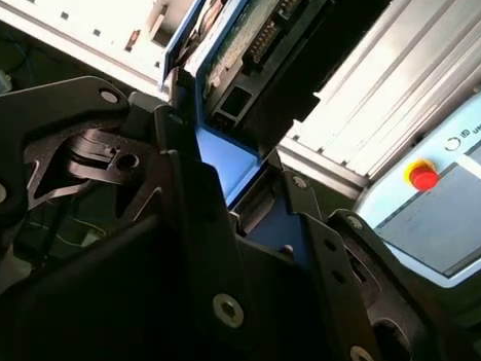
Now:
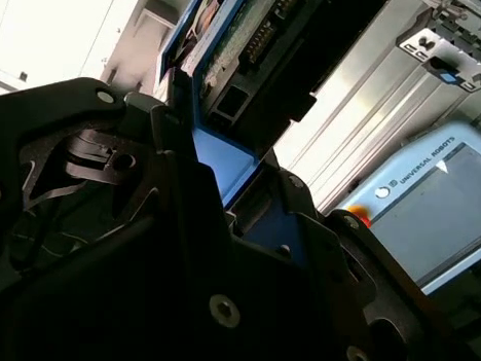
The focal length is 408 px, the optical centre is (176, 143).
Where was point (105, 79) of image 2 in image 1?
[152, 21]
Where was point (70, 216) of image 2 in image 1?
[85, 202]
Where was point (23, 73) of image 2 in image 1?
[63, 13]
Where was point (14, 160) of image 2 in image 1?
on the gripper
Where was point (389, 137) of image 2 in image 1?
[457, 85]
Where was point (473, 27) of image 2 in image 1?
out of view
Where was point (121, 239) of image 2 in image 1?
on the gripper
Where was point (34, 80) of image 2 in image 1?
[76, 20]
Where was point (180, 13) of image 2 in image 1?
out of view
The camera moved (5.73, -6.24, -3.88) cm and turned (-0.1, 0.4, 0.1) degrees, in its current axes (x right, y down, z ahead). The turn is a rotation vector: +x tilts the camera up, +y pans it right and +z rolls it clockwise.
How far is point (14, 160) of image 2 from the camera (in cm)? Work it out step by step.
In image 1: it moves with the camera, so can't triangulate
Depth by eye ≈ 7.8 cm
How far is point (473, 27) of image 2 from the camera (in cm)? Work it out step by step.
In image 1: out of view, so can't triangulate
Depth by eye ≈ 32.0 cm
